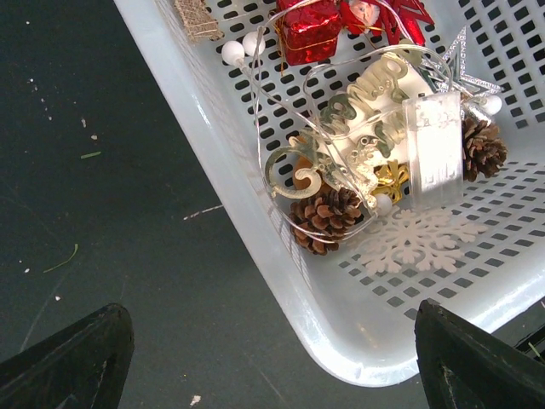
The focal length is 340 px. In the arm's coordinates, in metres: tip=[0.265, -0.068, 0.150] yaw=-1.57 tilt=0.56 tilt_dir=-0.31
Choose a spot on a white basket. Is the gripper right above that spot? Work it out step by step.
White basket: at (352, 319)
Going straight down, the gripper lands at: (238, 270)
Error right in the image ≈ 0.050 m
Error up in the image ≈ -0.016 m
Image right, in the arm's axes = (cos(yaw), sin(yaw)) = (cos(-1.57), sin(-1.57)) = (0.001, -1.000)
Image up, in the arm's axes = (-sin(yaw), cos(yaw)) = (1.000, 0.001)
Move = error right * image right + error up * image up = 0.050 * (0.001, -1.000) + (-0.016) * (1.000, 0.001) = (-0.016, -0.050) m
New position = tip + move = (0.265, -0.068) + (-0.016, -0.050) = (0.249, -0.118) m
Distance to move = sqrt((-0.016)^2 + (-0.050)^2) = 0.052 m
Lined up (within 0.02 m)? 0.052 >= 0.02, so no
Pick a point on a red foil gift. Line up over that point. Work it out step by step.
Red foil gift: at (309, 30)
Going straight down, the gripper lands at: (238, 270)
Error right in the image ≈ 0.036 m
Error up in the image ≈ 0.150 m
Image right, in the arm's axes = (cos(yaw), sin(yaw)) = (cos(-1.57), sin(-1.57)) = (0.001, -1.000)
Image up, in the arm's axes = (-sin(yaw), cos(yaw)) = (1.000, 0.001)
Move = error right * image right + error up * image up = 0.036 * (0.001, -1.000) + 0.150 * (1.000, 0.001) = (0.150, -0.036) m
New position = tip + move = (0.265, -0.068) + (0.150, -0.036) = (0.415, -0.104) m
Distance to move = sqrt(0.150^2 + (-0.036)^2) = 0.154 m
Already lined up (within 0.02 m)? 0.154 >= 0.02, so no
